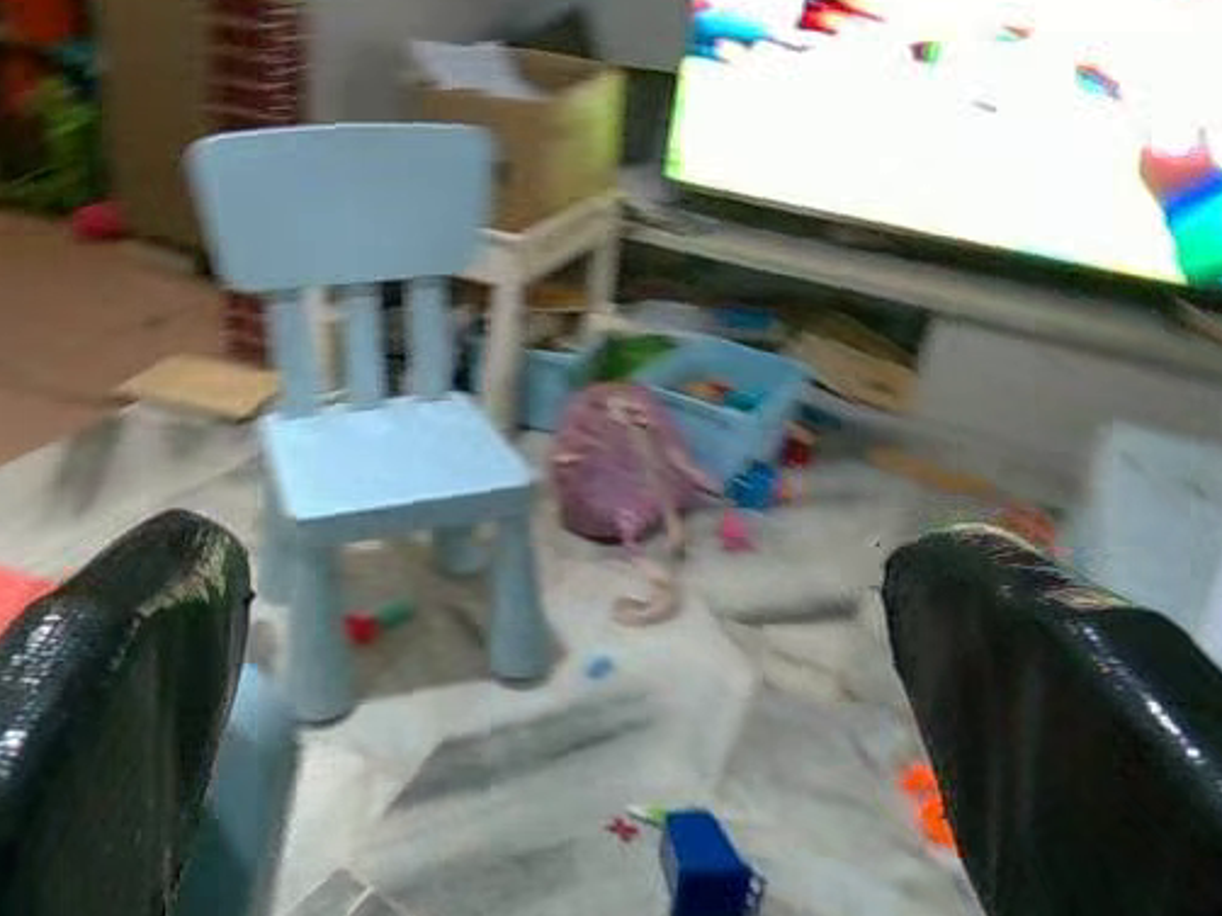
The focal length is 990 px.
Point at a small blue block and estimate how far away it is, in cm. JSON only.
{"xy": [703, 866], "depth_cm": 100.7}
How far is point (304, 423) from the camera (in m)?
1.304
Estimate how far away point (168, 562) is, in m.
0.084
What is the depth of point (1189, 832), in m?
0.062
